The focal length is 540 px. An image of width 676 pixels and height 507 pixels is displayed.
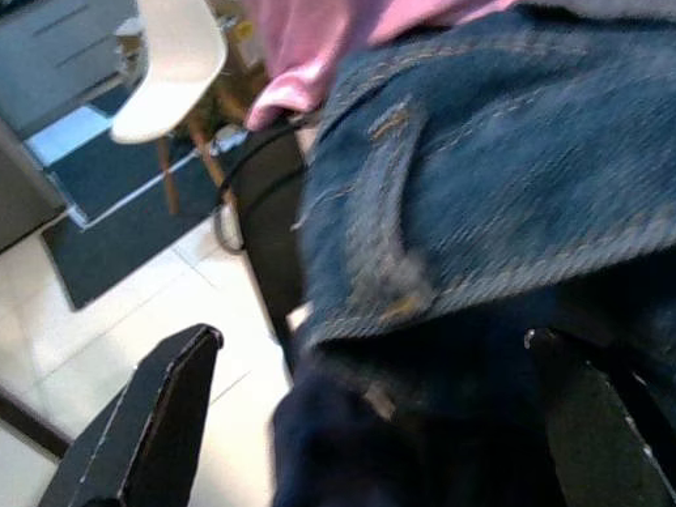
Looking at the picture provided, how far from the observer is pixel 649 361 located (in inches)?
3.91

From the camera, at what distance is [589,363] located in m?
0.086

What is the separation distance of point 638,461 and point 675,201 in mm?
42

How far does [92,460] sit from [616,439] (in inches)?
2.90

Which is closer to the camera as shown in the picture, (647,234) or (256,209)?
(647,234)

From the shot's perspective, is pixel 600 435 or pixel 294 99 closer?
pixel 600 435

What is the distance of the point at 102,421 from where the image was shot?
2.99 inches

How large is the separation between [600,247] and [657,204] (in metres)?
0.011

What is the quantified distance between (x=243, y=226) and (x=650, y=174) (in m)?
0.385

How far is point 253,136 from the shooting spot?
409mm

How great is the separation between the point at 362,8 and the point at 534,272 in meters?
0.269

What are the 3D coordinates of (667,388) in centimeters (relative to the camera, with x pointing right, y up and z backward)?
(6.2, -2.6, -9.9)

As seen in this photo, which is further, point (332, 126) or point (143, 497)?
point (332, 126)

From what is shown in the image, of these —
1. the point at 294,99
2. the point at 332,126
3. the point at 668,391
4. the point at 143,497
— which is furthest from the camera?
the point at 294,99

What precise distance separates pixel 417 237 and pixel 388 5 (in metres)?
0.241

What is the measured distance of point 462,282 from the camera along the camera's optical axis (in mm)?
101

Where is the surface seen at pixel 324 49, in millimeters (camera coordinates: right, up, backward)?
(-9, 131, -347)

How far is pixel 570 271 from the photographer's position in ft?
0.297

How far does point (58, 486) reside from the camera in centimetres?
6.6

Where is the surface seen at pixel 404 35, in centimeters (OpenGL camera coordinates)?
(3.8, 12.3, -30.6)

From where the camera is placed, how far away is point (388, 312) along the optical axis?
0.107 metres

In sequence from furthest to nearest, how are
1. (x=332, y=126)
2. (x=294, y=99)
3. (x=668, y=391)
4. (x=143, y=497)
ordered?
(x=294, y=99), (x=332, y=126), (x=668, y=391), (x=143, y=497)

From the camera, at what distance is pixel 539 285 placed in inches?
3.69
